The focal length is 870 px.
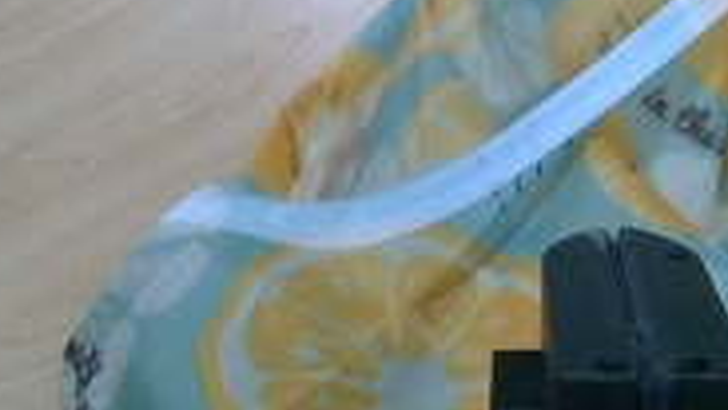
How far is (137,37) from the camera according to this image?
36.8 centimetres

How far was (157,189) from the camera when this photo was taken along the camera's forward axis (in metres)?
0.316

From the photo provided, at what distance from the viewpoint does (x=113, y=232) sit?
306mm

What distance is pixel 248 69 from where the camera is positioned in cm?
34.8

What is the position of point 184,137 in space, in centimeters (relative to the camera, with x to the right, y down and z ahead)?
(-6.2, -2.4, 33.0)

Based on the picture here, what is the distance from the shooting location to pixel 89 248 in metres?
0.304

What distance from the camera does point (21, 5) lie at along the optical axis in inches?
15.29

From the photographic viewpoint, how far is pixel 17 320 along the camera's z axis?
29.0 cm

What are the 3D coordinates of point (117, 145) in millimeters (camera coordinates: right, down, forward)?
(-85, -21, 332)

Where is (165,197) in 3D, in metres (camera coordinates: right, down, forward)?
(-0.066, -0.002, 0.313)

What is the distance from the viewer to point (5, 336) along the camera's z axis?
0.287 metres

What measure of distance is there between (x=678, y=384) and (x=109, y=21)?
1.111 ft

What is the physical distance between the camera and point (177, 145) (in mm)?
328
